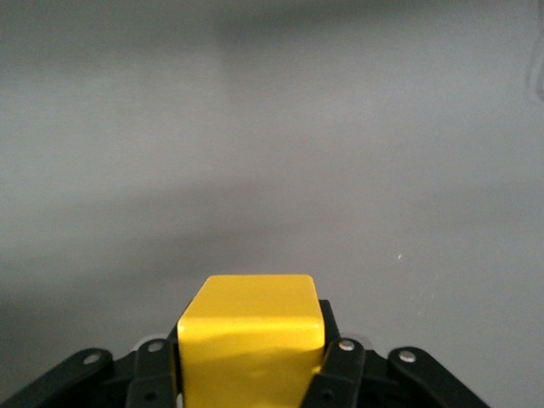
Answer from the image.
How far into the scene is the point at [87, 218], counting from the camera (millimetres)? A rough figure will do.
445 millimetres

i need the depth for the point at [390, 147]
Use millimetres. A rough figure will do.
419 millimetres

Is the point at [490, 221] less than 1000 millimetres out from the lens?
Yes

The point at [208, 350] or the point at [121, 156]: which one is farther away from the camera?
The point at [121, 156]

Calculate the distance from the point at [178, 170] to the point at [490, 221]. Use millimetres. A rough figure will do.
429 millimetres

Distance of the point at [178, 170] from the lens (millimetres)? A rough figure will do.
426 millimetres

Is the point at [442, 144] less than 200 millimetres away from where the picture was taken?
No

